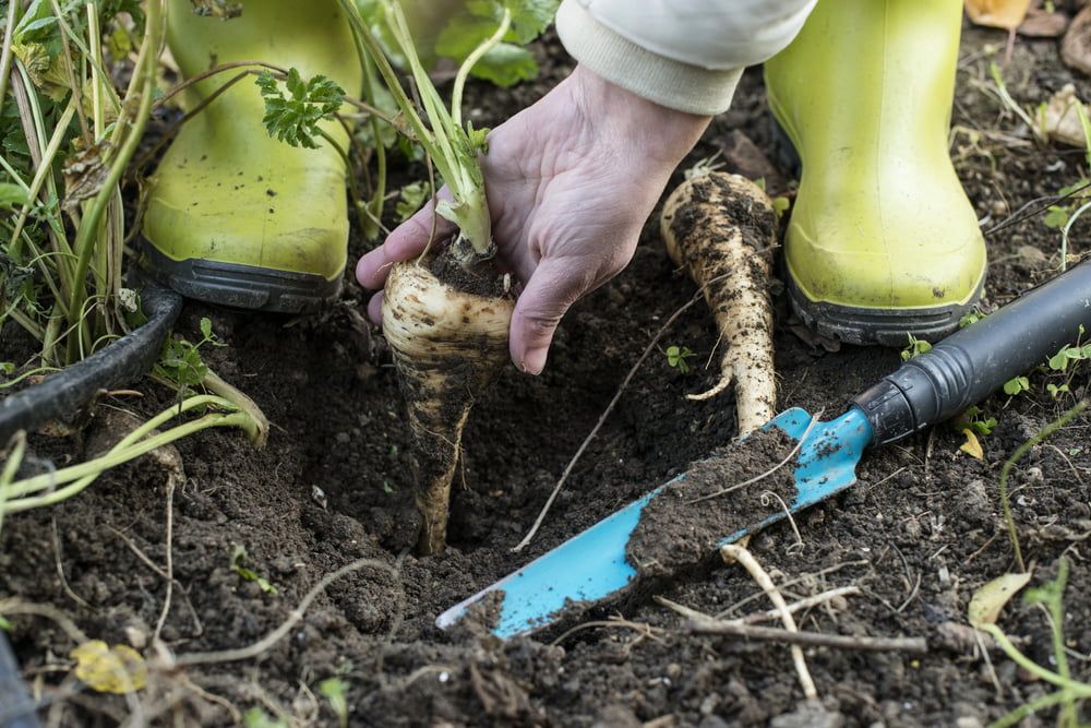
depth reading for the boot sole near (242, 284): 0.900 m
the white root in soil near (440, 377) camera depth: 0.864 m
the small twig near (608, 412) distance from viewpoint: 0.938 m
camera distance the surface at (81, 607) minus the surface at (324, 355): -0.249 m
